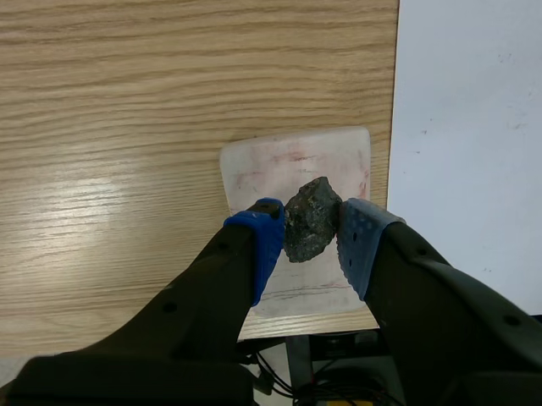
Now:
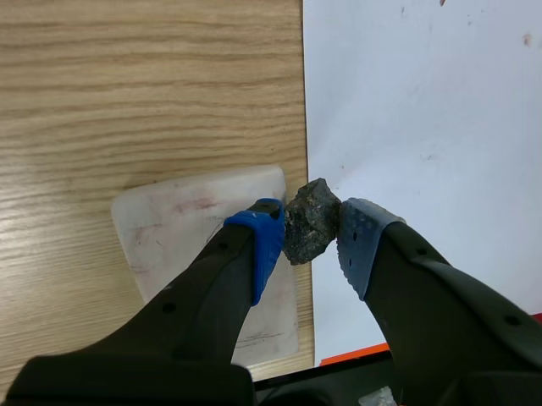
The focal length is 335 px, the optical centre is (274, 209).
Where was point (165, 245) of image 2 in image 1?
[261, 191]
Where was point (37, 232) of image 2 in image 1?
[159, 175]
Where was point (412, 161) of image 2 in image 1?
[497, 129]
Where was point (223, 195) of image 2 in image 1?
[315, 150]
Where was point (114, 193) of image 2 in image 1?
[221, 145]
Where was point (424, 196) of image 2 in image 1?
[507, 167]
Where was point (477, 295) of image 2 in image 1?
on the gripper
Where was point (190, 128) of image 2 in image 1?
[289, 90]
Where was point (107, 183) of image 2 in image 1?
[216, 136]
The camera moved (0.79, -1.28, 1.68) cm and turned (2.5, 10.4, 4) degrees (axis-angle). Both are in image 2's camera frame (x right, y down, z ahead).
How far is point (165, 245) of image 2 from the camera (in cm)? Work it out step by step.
Same point in image 1: (261, 191)
Lens distortion: small
With the camera's turn undone = (261, 191) rotated by (-2.5, -10.4, -4) degrees = (198, 209)
Parallax in y = 209 − 245 = -36 px
Pixels from centre = 209 − 209 = 0 px
Depth = (focal length × move down − pixels from centre × move ahead) ÷ parallax = (335 × (-1.28) − 0 × 1.68) ÷ (-36) = (-428.8 − 0) ÷ (-36) = -428.8 ÷ (-36) = 11.9 cm
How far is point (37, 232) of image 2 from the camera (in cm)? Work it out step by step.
Same point in image 1: (159, 175)
Lens distortion: small
With the camera's turn undone = (159, 175) rotated by (-2.5, -10.4, -4) degrees = (84, 198)
Parallax in x = 84 − 37 = 47 px
Pixels from centre = 84 − 274 = -190 px
Depth = (focal length × move right − pixels from centre × move ahead) ÷ parallax = (335 × 0.79 − (-190) × 1.68) ÷ 47 = (264.65 − (-319.2)) ÷ 47 = 583.85 ÷ 47 = 12.4 cm
